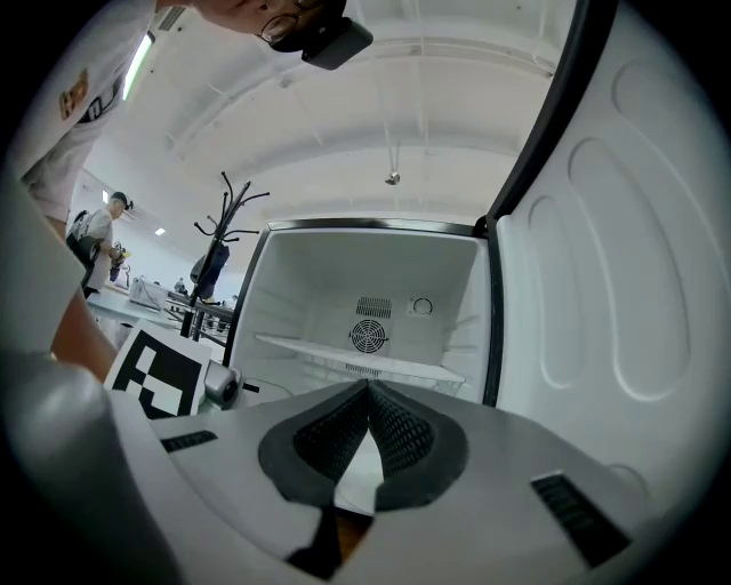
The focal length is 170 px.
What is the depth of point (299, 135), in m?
2.226
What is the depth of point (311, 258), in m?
0.388
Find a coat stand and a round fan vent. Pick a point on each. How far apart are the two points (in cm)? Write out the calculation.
Coat stand: pixel (231, 210), depth ~ 92.9 cm
Round fan vent: pixel (368, 335), depth ~ 44.1 cm
Difference in the image plane ~ 112.4 cm
Depth difference = 92.9 - 44.1 = 48.8 cm
Total distance = sqrt(difference in the image plane**2 + depth difference**2) = sqrt(112.4**2 + 48.8**2) = 122.5 cm
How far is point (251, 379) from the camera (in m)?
0.300
